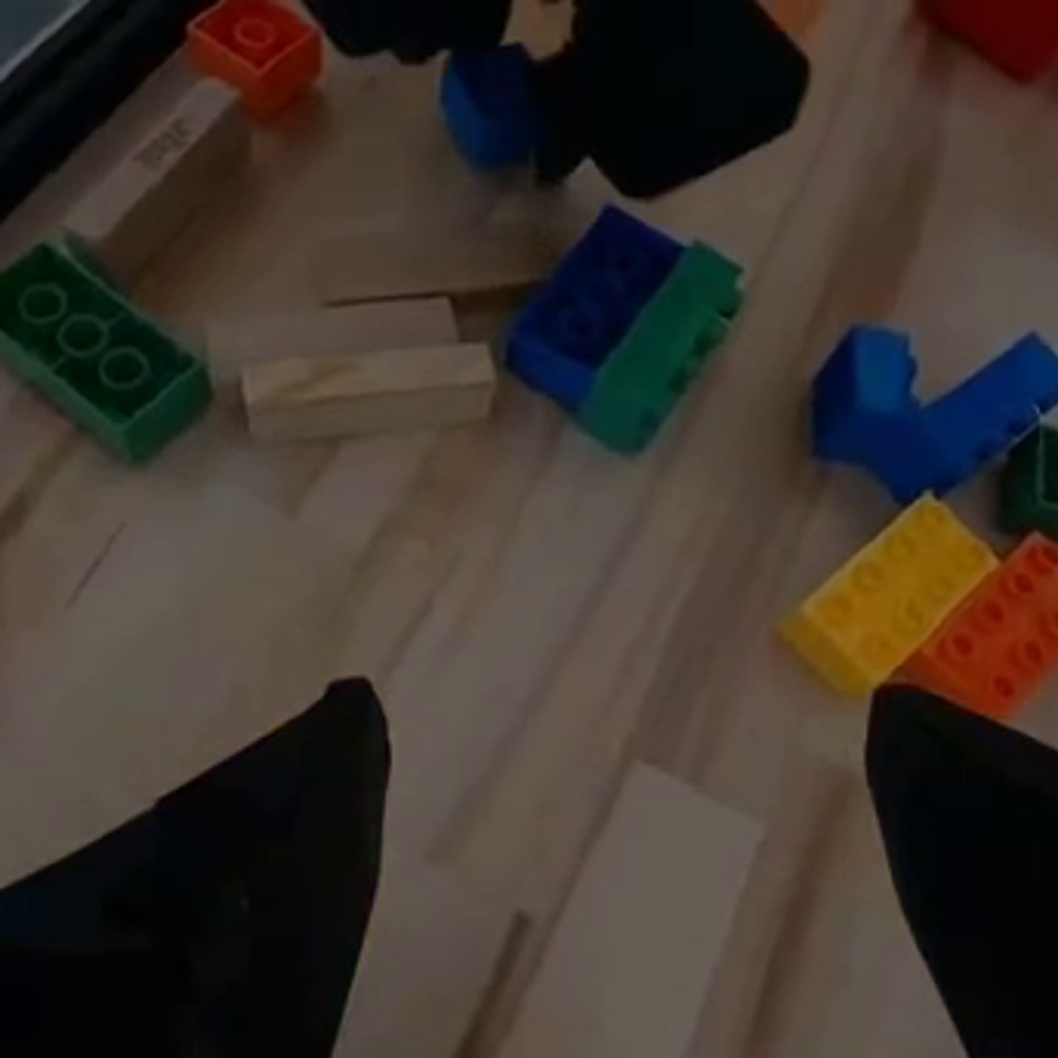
Going straight from the plastic brick at (877,606) to the green block at (47,313) covers 256 mm.
Weighing the wooden block at (590,1053) against the plastic brick at (877,606) for camera distance, the nearer is the wooden block.
In reality, the plastic brick at (877,606) is 31 mm wide.
